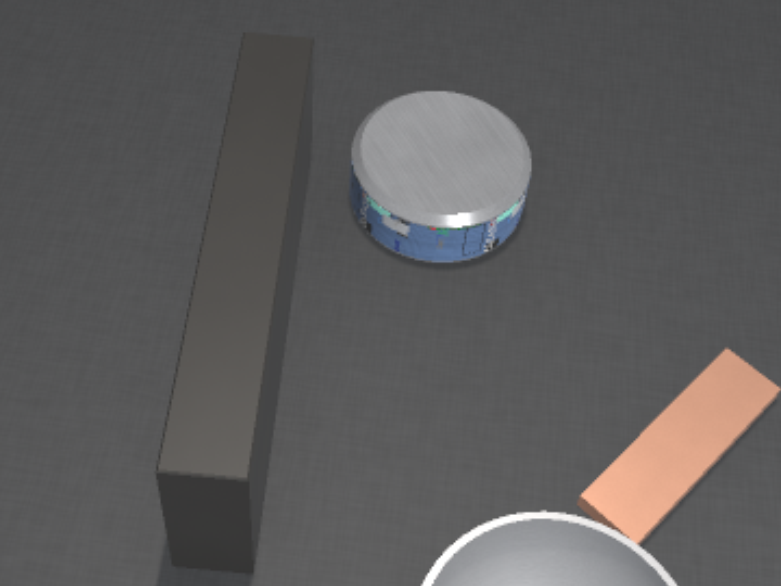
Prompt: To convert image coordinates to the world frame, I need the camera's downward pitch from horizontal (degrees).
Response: 55

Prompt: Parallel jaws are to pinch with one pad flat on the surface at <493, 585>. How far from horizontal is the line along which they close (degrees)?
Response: 35

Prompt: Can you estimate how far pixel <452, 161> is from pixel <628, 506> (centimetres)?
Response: 17.4

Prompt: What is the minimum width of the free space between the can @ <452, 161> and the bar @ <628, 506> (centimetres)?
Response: 10.8

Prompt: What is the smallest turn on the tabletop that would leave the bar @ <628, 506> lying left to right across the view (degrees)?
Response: 45

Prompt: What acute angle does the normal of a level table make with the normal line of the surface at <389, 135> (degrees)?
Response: 0

